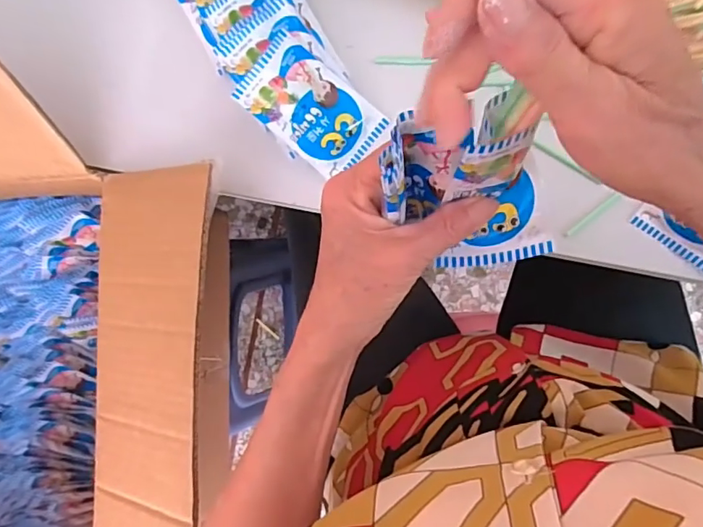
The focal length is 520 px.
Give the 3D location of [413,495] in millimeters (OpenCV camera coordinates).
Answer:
(30, 112, 249)

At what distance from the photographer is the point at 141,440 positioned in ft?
1.269

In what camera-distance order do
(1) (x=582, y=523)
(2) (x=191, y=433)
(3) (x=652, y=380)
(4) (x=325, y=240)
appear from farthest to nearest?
(3) (x=652, y=380), (2) (x=191, y=433), (4) (x=325, y=240), (1) (x=582, y=523)

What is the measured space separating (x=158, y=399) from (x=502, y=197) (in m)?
0.279

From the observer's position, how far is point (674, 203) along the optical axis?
0.197m

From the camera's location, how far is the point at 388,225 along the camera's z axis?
10.61 inches

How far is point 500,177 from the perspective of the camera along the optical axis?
0.247m

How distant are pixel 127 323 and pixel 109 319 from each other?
1.04 inches

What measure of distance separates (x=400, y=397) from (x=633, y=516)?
0.784 feet

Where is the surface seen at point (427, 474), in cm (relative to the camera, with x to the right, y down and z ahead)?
(3.8, 10.6, 25.9)

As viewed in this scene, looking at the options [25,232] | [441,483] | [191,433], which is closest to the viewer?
[441,483]

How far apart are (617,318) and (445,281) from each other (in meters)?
0.500

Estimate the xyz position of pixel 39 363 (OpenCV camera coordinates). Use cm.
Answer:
(-34.9, 11.1, 57.5)

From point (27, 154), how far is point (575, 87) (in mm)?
418

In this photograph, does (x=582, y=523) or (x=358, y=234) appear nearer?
(x=582, y=523)

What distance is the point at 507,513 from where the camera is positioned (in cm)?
22.6

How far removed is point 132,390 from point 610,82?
373 mm

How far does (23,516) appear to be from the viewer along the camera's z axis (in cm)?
55.3

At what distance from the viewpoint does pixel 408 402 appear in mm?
425

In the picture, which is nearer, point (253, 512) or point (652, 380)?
point (253, 512)

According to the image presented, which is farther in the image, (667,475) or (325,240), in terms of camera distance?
(325,240)

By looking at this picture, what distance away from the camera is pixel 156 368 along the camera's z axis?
378mm

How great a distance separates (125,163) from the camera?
0.440 m
